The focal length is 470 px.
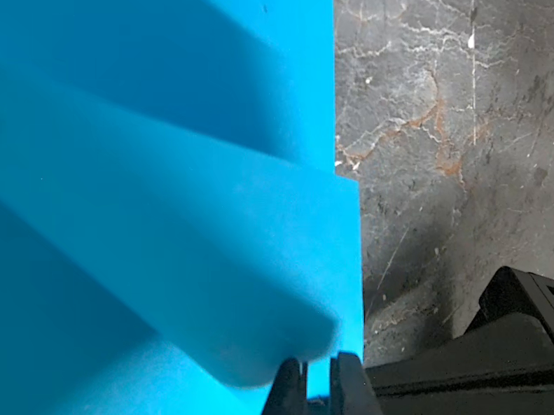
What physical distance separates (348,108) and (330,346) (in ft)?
0.17

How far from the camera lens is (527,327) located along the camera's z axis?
14.3cm

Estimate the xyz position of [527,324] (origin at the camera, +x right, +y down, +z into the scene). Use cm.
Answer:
(7.6, 3.2, 14.4)

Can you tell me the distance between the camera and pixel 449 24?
4.91 inches

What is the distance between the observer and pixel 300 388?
0.311 ft

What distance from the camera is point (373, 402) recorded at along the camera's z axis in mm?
88

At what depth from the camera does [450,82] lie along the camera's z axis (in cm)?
13.5

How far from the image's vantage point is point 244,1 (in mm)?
77

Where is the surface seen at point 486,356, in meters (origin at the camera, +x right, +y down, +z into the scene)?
(0.059, 0.038, 0.135)

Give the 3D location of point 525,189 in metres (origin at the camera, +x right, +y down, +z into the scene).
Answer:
(0.108, -0.008, 0.196)

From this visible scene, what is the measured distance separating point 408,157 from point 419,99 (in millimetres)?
16

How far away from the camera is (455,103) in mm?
141

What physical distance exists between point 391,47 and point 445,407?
0.282ft

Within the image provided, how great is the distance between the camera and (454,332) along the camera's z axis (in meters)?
0.20

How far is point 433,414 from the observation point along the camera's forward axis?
0.12m

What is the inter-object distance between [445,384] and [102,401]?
0.09 m
